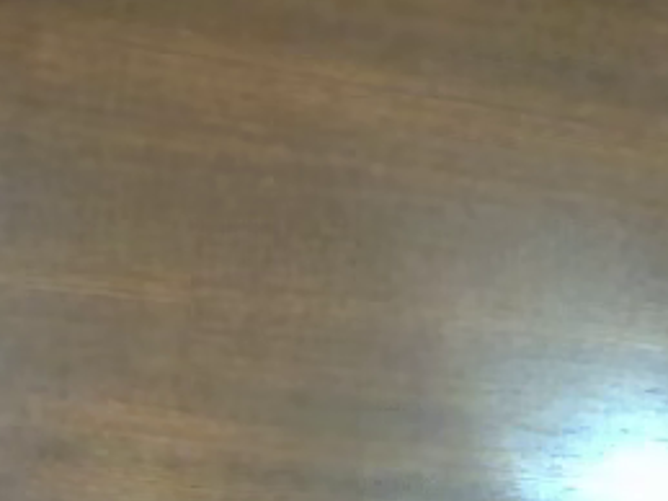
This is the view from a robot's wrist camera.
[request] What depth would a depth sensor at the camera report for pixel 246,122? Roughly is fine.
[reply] 15 inches
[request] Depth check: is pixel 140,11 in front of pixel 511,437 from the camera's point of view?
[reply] yes
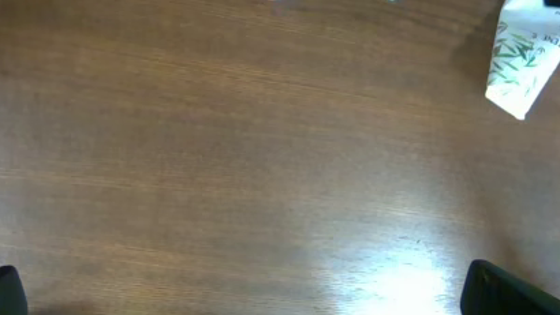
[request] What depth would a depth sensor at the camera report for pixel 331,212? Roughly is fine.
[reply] 16 inches
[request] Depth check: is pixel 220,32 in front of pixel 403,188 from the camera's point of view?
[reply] yes
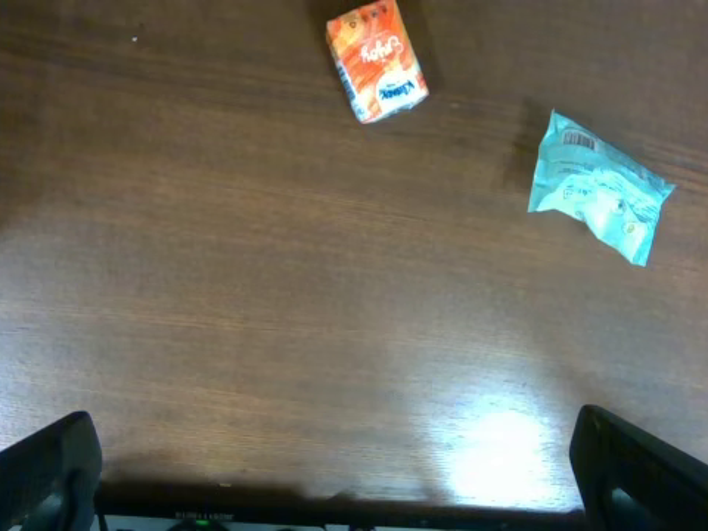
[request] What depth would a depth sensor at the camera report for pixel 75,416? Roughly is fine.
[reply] 3 inches
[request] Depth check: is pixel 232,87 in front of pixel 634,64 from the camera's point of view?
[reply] yes
